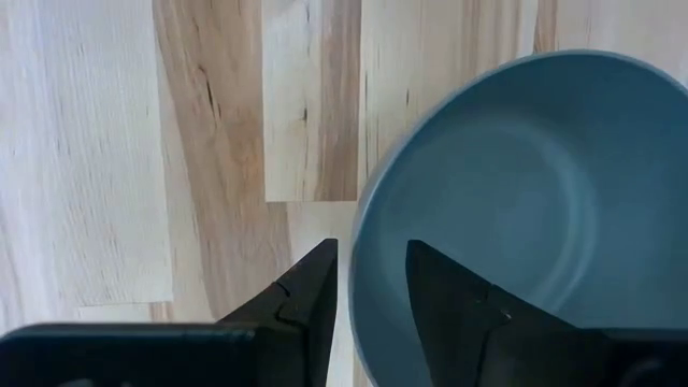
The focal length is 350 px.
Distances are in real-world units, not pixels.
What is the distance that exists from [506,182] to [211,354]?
0.564 feet

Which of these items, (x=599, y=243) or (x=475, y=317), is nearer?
(x=475, y=317)

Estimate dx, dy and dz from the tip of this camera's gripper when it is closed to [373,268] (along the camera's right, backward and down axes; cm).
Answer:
(0.3, -5.3, 1.4)

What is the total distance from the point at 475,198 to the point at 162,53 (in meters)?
0.159

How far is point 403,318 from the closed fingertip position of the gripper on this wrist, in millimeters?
69

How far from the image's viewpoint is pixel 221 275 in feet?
0.548

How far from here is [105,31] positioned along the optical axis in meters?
0.142

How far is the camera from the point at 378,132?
0.169 m

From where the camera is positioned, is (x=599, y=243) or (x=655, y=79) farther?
(x=599, y=243)

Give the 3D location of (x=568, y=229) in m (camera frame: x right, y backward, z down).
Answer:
(0.120, -0.186, 0.018)

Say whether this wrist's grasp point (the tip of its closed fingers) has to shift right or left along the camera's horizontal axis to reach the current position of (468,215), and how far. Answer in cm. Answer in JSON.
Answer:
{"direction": "right", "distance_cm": 5.2}

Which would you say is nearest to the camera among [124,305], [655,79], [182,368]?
[182,368]

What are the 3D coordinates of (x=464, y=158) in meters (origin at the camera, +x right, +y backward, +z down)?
(0.058, -0.170, -0.019)

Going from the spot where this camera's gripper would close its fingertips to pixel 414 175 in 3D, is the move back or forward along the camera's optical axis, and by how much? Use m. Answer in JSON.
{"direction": "forward", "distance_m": 0.058}

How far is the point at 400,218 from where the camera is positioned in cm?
17.0

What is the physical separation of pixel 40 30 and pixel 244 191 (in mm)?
101

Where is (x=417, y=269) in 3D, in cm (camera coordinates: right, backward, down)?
(1.9, -9.2, 1.9)

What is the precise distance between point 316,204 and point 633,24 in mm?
192

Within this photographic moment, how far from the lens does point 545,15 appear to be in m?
0.173

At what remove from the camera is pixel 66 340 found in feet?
0.112

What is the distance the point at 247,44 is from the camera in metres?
0.152

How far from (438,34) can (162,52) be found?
12.4 centimetres

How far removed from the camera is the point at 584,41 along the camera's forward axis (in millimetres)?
179

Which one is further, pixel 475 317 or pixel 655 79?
pixel 655 79

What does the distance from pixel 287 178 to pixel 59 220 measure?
0.100 metres

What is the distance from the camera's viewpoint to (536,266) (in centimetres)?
18.7

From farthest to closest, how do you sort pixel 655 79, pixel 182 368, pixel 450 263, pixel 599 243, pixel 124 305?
1. pixel 599 243
2. pixel 124 305
3. pixel 655 79
4. pixel 450 263
5. pixel 182 368
